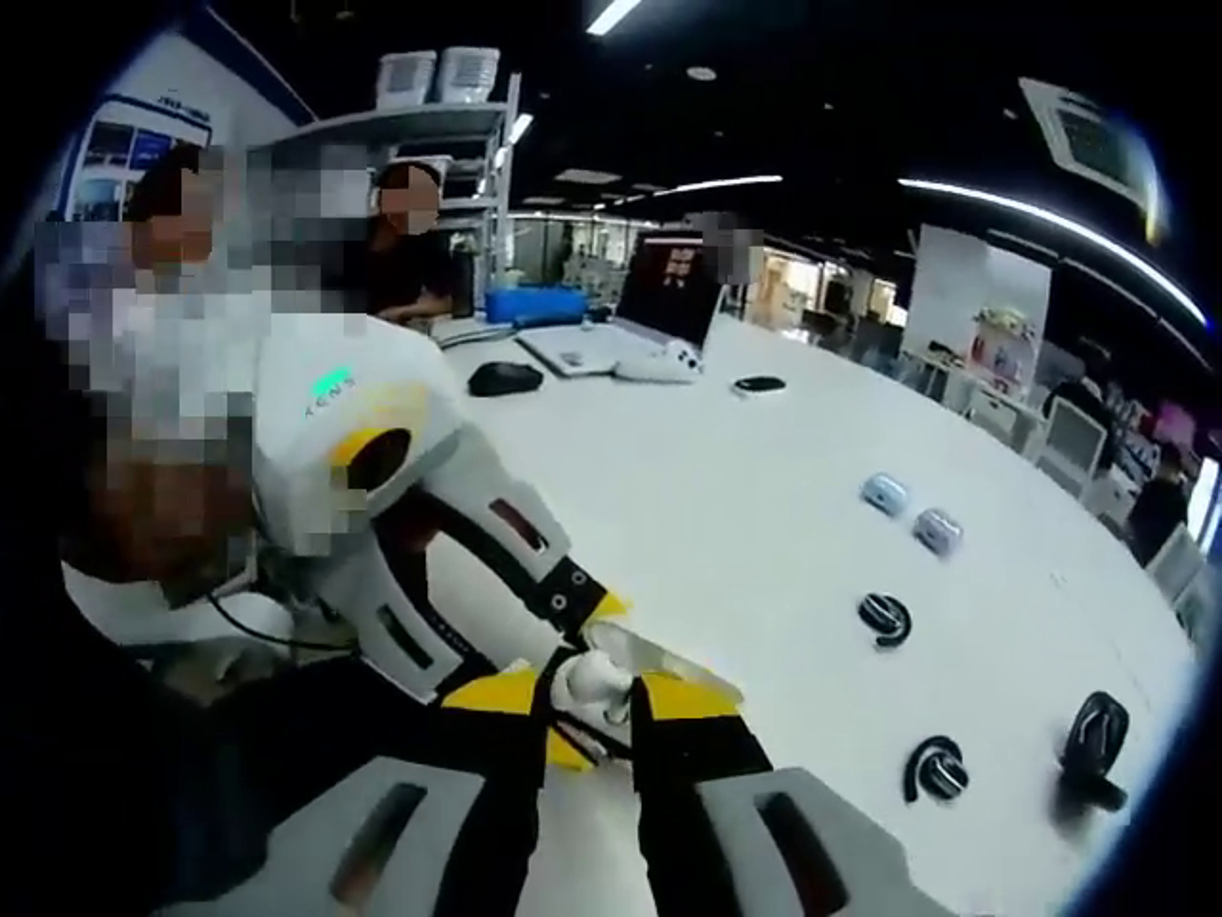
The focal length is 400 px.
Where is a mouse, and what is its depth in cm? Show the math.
Location: (493, 381)
Endpoints: (470, 379), (543, 379)
Span in the image = 543 - 470 = 73 px
Actual span ≈ 9.4 cm
Depth = focal length · actual span / span in the image = 400 · 9.4 / 73 = 51.5 cm
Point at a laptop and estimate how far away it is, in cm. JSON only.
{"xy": [673, 291], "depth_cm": 68.7}
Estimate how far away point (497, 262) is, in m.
1.746
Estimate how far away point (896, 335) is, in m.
3.629
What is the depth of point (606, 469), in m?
0.349
